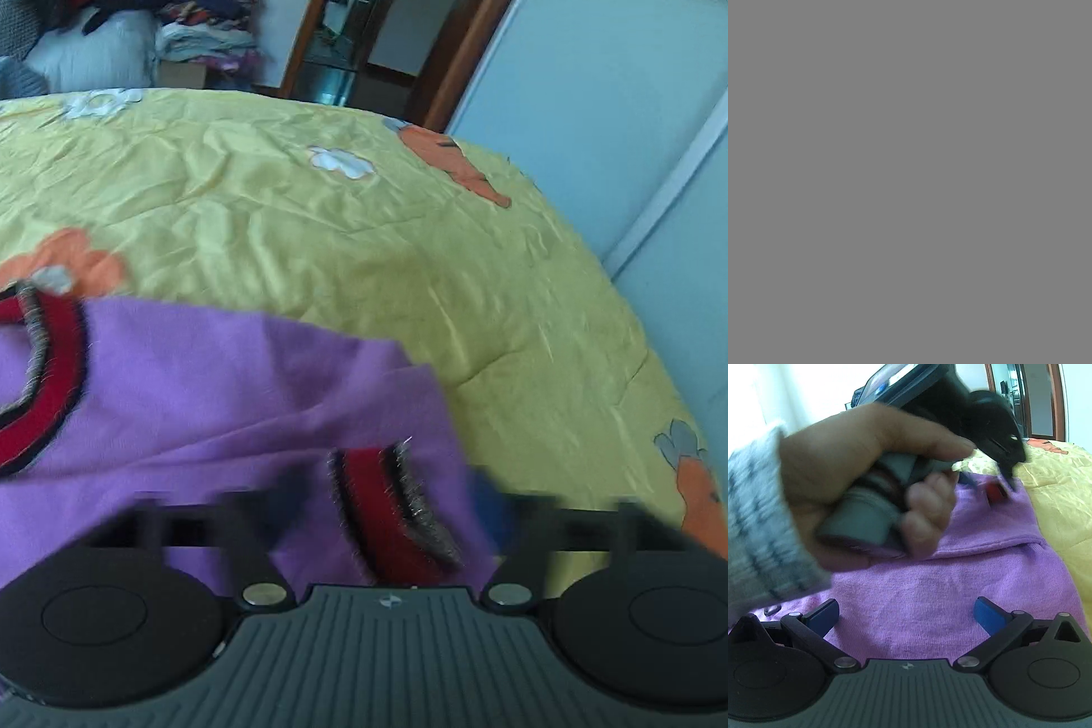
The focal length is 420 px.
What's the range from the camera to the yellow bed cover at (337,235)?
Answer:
It's about 283 mm away.
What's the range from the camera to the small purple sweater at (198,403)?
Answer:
It's about 165 mm away.
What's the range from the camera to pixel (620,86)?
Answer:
It's about 580 mm away.
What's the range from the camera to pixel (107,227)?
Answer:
It's about 224 mm away.
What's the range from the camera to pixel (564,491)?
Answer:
It's about 204 mm away.
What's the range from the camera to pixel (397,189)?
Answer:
It's about 357 mm away.
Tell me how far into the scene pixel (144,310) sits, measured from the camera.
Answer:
Roughly 186 mm.
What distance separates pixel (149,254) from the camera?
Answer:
Around 221 mm.
